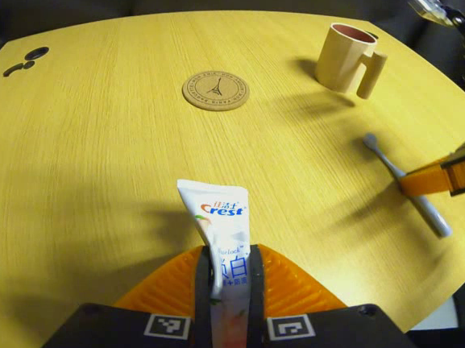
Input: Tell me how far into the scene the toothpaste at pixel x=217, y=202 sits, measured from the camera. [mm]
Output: 141 mm
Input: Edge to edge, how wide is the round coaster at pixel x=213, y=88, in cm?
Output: 8.8 cm
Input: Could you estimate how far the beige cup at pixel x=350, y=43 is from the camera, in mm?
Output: 313 mm
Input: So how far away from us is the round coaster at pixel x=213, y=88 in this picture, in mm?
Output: 342 mm
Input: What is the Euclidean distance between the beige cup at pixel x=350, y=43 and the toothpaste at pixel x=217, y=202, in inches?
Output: 12.2 in
